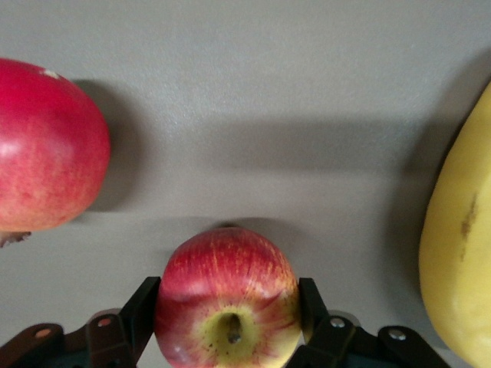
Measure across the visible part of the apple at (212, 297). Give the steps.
Physical size: about 6.6 cm
Edge pixels: (157, 297), (298, 297)
Apparent size = 298 - 157 = 141 px
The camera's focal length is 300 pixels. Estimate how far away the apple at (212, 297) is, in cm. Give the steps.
Distance = focal length * physical size / apparent size = 300 * 6.6 / 141 = 14.0 cm
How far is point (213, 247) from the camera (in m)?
0.142
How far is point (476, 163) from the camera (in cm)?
14.1
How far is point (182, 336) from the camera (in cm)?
13.0
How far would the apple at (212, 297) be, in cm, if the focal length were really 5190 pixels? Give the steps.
Distance = focal length * physical size / apparent size = 5190 * 6.6 / 141 = 242.9 cm
